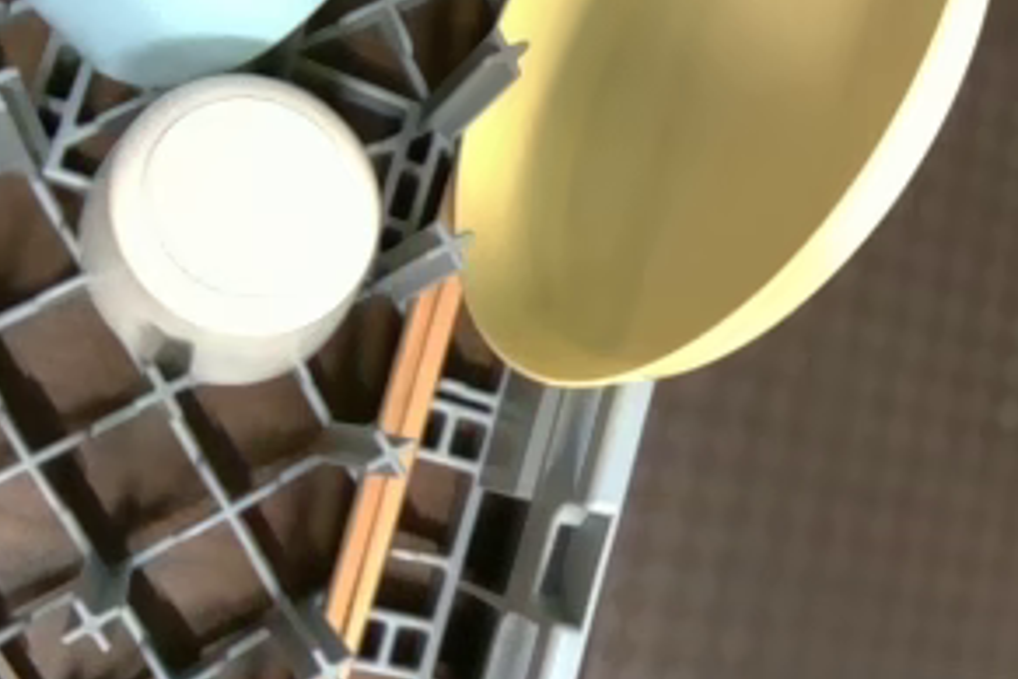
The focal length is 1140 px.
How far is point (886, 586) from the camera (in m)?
0.439
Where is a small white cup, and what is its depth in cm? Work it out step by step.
Location: (232, 229)
Opposite edges: (114, 155), (353, 307)
Apparent span = sqrt((353 - 114)^2 + (307 - 155)^2) = 283 px
Real span: about 5.9 cm
Depth = focal length * real span / apparent span = 1140 * 5.9 / 283 = 23.8 cm
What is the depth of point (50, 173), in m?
0.314
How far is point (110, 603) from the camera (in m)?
0.314
